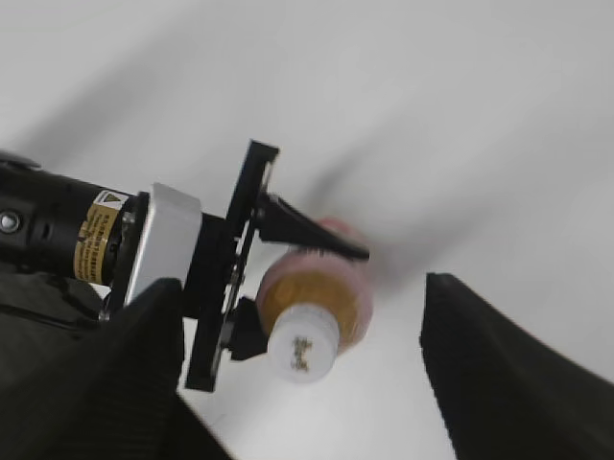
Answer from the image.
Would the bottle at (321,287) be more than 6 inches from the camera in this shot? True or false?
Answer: true
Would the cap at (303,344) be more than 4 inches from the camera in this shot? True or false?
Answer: true
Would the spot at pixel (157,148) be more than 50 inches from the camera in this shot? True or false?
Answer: false
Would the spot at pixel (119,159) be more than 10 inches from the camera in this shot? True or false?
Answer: true
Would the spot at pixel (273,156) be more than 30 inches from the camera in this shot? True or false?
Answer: false
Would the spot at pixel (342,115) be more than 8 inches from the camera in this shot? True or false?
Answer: true
